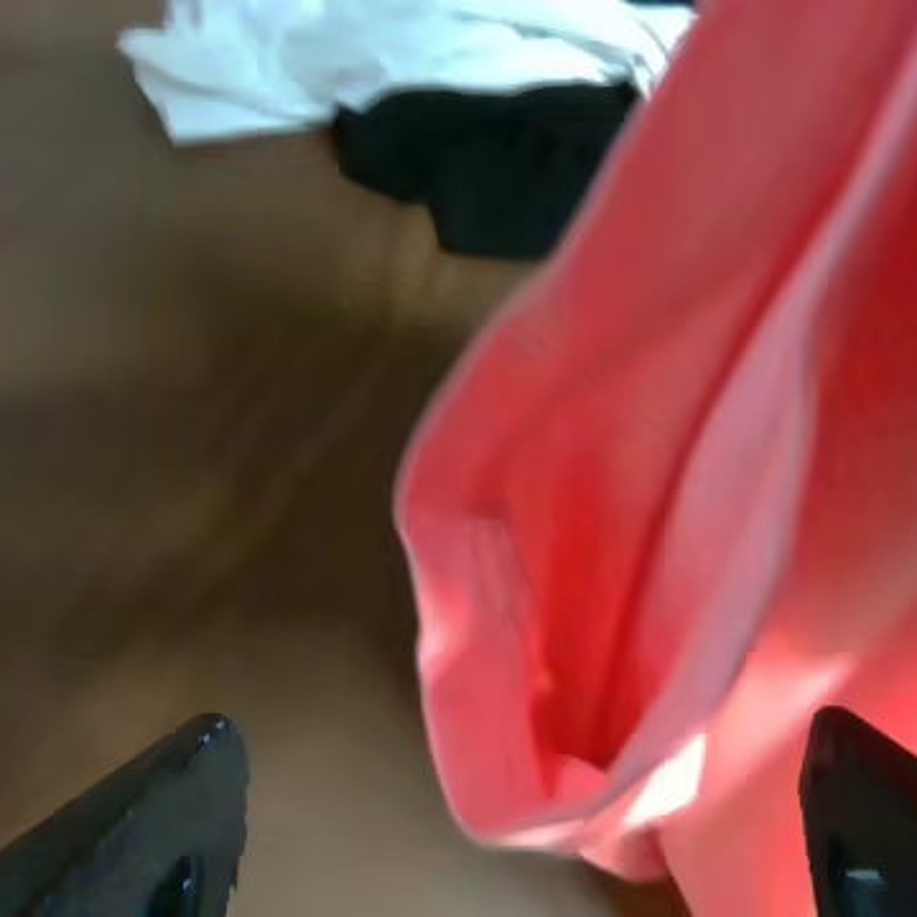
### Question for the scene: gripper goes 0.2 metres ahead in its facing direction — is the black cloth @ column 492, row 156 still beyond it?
yep

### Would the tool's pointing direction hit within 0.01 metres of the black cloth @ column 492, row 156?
nope

